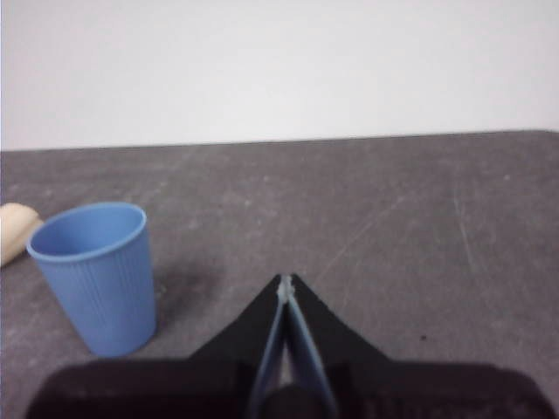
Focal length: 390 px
Query: Please estimate the real-world length of the light blue cup near [72, 243], taking its longest visible dimension.
A) 18.4 cm
B) 12.2 cm
Result: B) 12.2 cm
Query: How far does the camera sit from the light blue cup near [72, 243]?
A) 50.3 cm
B) 32.4 cm
Result: B) 32.4 cm
